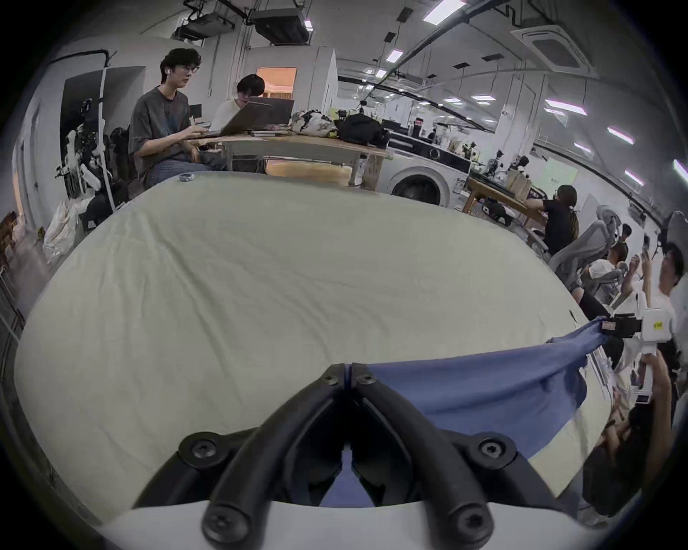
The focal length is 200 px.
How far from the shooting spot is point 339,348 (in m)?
0.258

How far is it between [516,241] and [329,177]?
127.6 centimetres

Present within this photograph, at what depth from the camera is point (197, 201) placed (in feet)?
1.613

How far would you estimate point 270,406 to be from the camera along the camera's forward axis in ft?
0.604

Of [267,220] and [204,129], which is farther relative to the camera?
[204,129]

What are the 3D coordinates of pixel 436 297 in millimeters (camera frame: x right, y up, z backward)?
(182, -42, -373)

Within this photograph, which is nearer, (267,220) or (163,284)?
(163,284)

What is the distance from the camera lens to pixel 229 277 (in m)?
0.305

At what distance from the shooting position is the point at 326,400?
78 millimetres

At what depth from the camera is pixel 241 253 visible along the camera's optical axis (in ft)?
1.170

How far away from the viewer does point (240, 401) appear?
0.585 feet

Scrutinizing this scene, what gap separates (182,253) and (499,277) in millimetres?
803

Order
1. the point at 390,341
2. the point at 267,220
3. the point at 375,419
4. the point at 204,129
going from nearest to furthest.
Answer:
the point at 375,419 → the point at 390,341 → the point at 267,220 → the point at 204,129

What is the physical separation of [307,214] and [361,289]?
0.294 metres

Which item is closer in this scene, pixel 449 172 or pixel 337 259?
pixel 337 259

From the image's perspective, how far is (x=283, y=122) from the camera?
0.941 metres

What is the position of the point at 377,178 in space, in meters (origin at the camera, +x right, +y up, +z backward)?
(0.194, 0.575, -1.113)

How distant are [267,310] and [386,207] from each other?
58.6 cm

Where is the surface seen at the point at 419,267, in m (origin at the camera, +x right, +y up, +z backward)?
(0.170, 0.019, -0.441)

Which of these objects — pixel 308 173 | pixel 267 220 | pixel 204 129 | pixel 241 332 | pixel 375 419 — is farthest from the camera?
pixel 308 173

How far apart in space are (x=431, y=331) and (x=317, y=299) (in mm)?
192

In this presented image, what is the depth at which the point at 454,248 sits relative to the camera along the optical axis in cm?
56.5

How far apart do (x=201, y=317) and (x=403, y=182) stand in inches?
48.70
